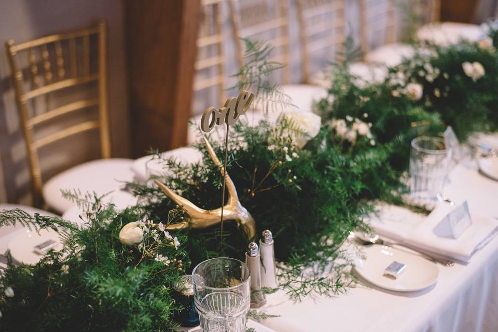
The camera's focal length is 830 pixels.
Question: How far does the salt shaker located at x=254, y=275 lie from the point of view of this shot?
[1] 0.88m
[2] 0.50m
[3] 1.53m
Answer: [3] 1.53m

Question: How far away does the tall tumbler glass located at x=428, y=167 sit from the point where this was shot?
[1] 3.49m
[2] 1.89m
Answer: [2] 1.89m

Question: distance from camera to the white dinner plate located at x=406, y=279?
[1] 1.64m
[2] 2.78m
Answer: [1] 1.64m

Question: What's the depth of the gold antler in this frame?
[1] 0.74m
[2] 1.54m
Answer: [2] 1.54m

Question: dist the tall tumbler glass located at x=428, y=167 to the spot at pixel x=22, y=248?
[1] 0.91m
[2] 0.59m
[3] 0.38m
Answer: [1] 0.91m

